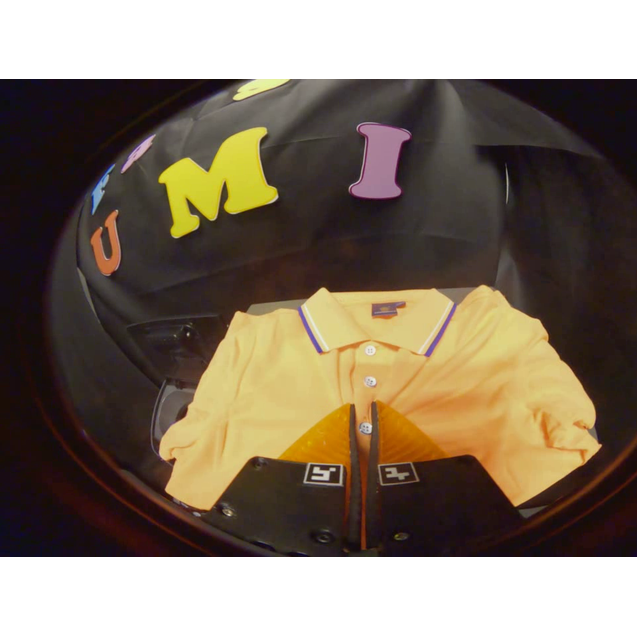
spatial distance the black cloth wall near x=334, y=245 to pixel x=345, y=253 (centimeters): 4.0
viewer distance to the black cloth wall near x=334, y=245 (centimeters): 55.3
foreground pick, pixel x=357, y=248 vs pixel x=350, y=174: pixel x=350, y=174
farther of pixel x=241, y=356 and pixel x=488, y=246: pixel x=488, y=246
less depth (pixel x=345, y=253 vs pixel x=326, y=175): pixel x=326, y=175
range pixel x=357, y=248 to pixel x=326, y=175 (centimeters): 25.3
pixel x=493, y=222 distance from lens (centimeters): 37.3
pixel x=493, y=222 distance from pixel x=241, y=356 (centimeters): 66.2
